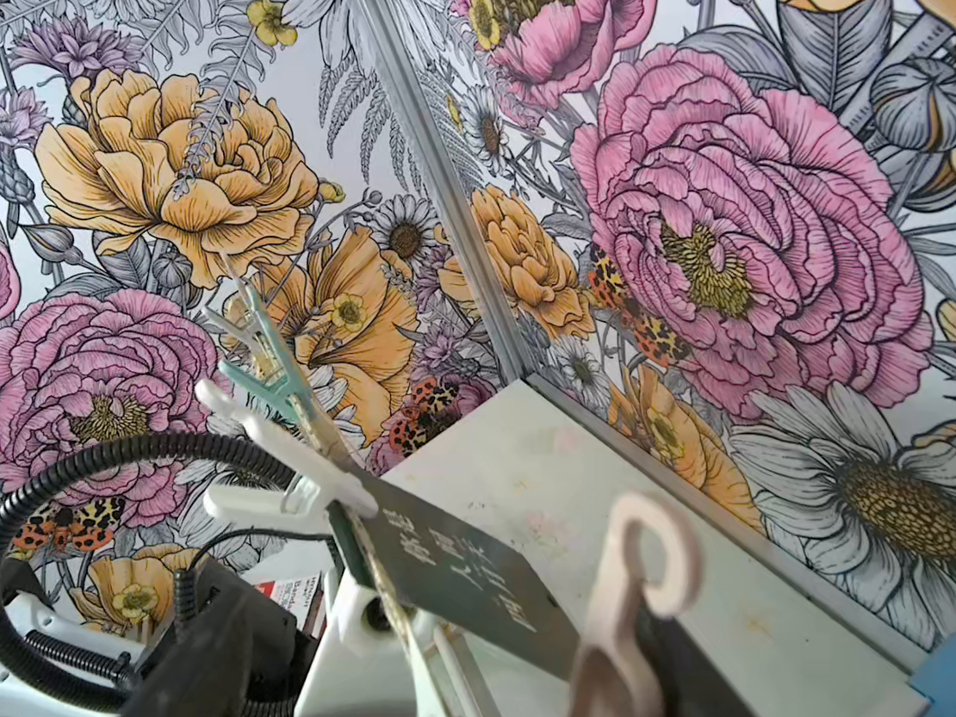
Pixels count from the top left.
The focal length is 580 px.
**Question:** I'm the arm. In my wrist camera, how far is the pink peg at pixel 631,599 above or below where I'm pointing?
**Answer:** Up: 0.029 m.

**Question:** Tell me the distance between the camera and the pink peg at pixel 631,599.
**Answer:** 0.065 m.

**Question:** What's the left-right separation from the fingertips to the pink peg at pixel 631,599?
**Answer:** Right: 0.022 m.

